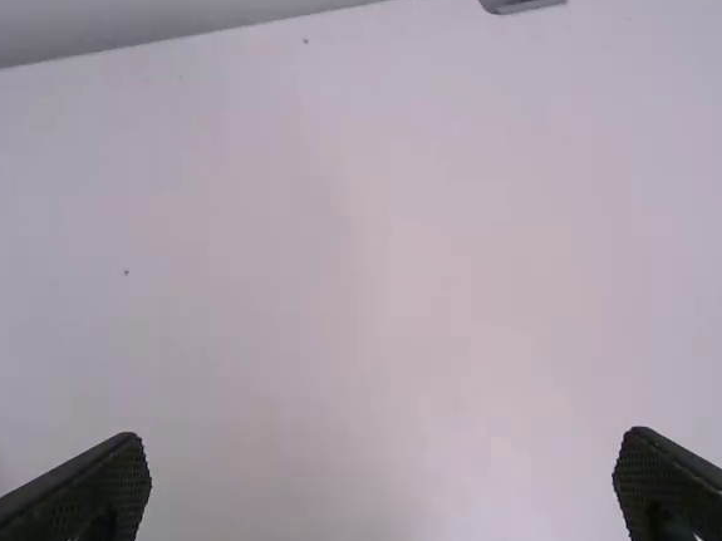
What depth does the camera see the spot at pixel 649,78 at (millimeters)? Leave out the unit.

310

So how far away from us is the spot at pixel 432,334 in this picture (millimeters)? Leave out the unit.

216

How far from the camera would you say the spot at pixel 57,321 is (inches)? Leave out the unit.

7.9

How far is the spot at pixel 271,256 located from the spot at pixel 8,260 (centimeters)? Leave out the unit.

10.8

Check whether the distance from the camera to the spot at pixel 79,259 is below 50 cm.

yes

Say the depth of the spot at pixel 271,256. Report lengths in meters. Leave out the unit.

0.223

